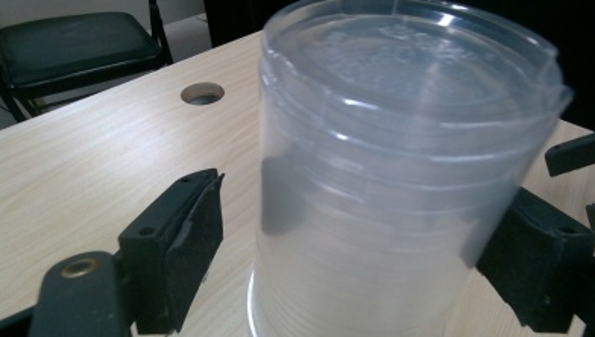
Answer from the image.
### Need depth of the spot at pixel (166,107) from the camera. (Unit: cm) Round it.
36 cm

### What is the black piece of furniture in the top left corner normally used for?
It is normally used for sitting on.

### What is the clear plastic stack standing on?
It is standing on a light wood-coloured table.

### Kindly provide the distance between the table near (82,160) and the spot at pixel (166,107). (Unit: cm) Round it.
10 cm

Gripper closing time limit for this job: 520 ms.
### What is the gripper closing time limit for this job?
The gripper closing time limit is 520 ms.

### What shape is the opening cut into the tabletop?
Round

### How far does the table near (82,160) lie from the point of view of this shot, in cm? Round it.
30 cm

### Could you estimate how far the spot at pixel (53,79) is from the camera, in cm? Round it.
85 cm

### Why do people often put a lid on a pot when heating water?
A lid keeps the heat in so the water boils faster.

